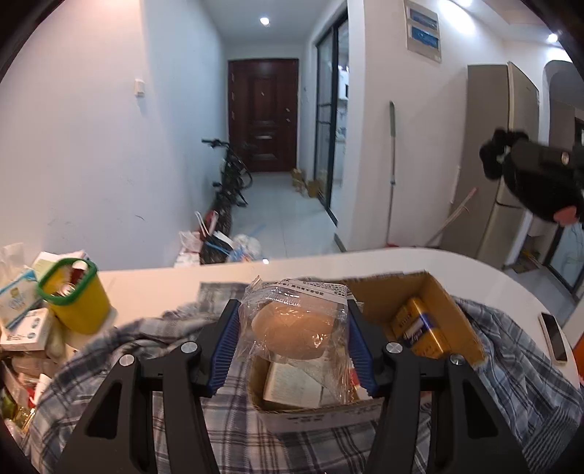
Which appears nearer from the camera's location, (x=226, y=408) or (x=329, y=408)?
(x=329, y=408)

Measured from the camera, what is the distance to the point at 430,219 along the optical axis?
1.606 metres

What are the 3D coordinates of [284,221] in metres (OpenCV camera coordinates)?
(-0.077, -0.260, 2.313)

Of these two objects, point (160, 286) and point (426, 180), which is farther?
point (426, 180)

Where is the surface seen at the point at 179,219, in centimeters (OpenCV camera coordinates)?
(-83.1, -19.6, 150.4)

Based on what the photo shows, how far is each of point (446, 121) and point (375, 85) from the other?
25.62 inches

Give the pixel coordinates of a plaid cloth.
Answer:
[511,349]

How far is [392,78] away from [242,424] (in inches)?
65.95

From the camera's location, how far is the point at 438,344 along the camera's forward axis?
0.620 ft

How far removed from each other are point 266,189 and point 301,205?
0.784m

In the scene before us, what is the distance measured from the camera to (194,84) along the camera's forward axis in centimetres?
152.1

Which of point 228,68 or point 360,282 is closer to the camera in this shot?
point 360,282

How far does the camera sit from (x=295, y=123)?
3.507 m

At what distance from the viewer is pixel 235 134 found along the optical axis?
349.0cm

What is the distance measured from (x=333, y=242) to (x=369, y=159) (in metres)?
0.844

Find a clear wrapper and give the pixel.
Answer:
[292,324]

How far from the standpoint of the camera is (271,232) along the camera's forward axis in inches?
82.68

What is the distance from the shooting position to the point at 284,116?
3.426 metres

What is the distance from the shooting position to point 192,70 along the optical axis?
1392 millimetres
